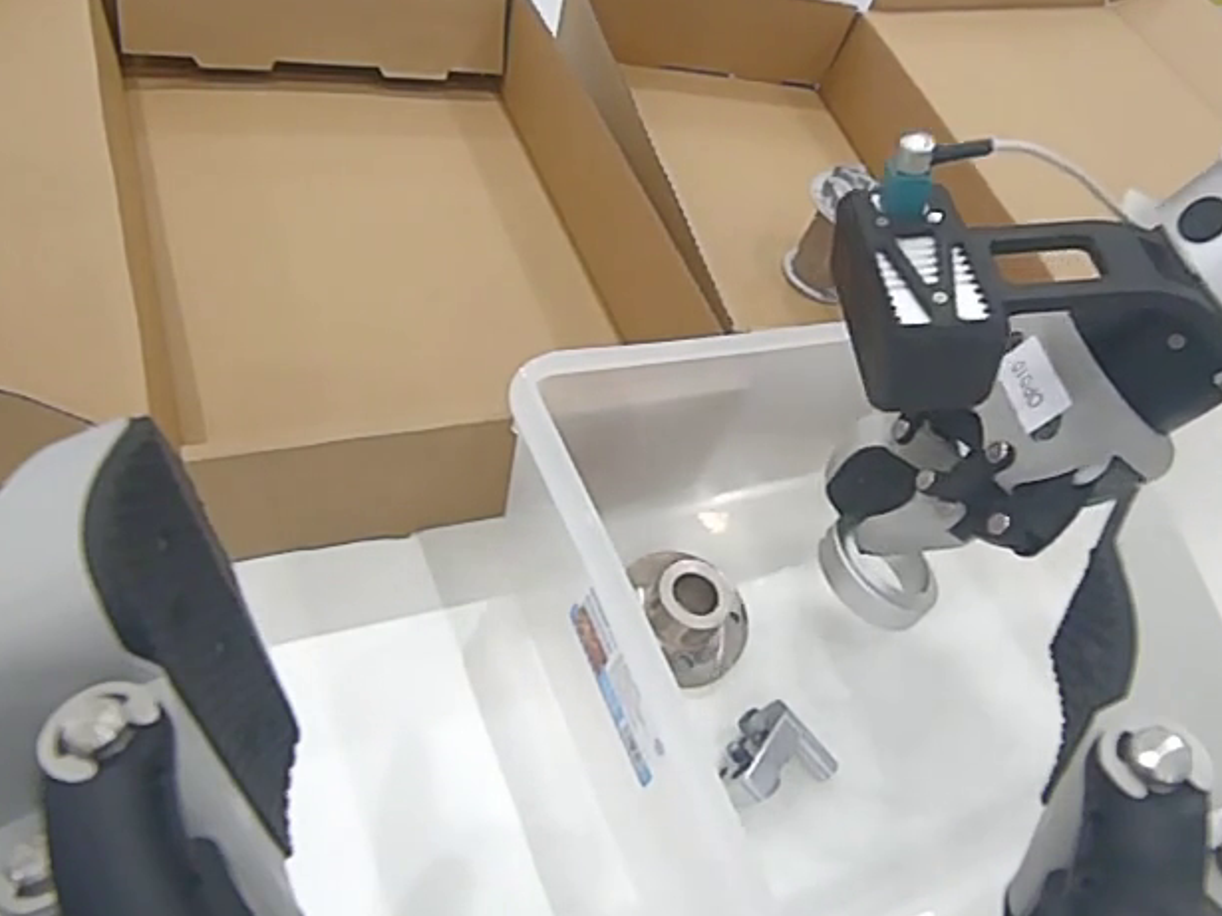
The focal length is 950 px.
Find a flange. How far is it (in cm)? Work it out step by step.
Location: (692, 614)
Edge pixels: (670, 553), (724, 675)
Apparent size = √((724 − 670)² + (675 − 553)²) = 133 px
True size ≈ 5.2 cm
Distance = focal length × true size ÷ apparent size = 950 × 5.2 ÷ 133 = 37.1 cm
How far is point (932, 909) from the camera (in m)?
0.341
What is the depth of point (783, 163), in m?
0.608
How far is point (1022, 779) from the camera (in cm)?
38.6
